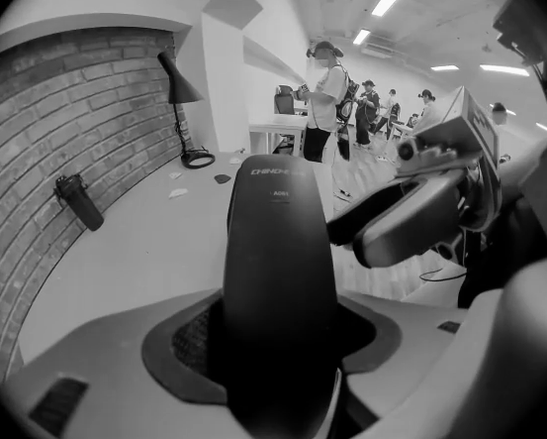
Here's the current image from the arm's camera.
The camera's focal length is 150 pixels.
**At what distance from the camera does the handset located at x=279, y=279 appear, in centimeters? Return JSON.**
{"answer_cm": 8.7}

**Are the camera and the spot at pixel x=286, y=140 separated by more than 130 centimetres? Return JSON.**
{"answer": true}

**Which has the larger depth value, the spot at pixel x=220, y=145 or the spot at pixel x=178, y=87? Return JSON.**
{"answer": "spot at pixel x=220, y=145"}

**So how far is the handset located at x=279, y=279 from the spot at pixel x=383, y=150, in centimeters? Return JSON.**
{"answer_cm": 422.4}

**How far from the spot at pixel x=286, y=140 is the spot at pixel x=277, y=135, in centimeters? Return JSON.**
{"answer_cm": 41.8}

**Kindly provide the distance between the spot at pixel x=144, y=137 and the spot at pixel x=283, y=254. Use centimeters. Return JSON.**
{"answer_cm": 78.3}

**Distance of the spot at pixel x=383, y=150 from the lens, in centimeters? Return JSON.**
{"answer_cm": 291.8}

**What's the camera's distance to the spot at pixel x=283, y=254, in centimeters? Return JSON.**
{"answer_cm": 9.2}

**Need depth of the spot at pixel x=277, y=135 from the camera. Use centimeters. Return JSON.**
{"answer_cm": 240.4}

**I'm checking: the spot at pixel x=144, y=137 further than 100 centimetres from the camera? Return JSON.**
{"answer": false}

